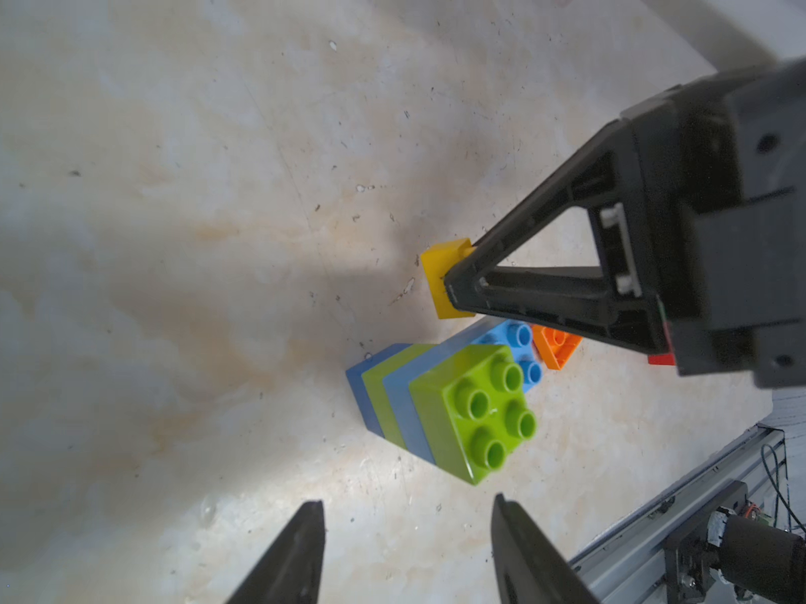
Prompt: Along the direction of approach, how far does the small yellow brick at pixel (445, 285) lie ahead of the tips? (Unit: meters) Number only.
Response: 0.073

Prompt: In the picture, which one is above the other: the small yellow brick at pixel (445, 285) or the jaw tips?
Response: the small yellow brick at pixel (445, 285)

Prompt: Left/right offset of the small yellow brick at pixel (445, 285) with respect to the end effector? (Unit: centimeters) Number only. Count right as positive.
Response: 1.9

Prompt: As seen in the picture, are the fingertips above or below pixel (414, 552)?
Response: above

